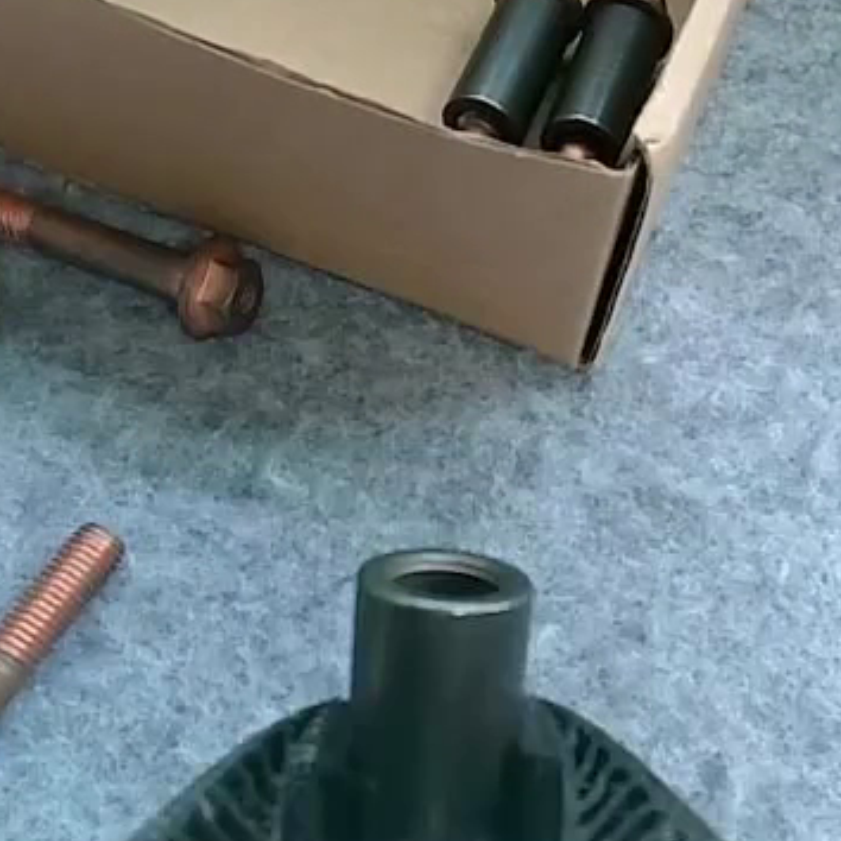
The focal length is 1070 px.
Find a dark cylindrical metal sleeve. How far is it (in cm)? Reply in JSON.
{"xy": [445, 618], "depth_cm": 10.8}
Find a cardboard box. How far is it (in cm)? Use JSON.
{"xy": [260, 100], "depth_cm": 17.6}
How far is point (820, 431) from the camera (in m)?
0.226
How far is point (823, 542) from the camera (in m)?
0.217
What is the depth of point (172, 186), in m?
0.212
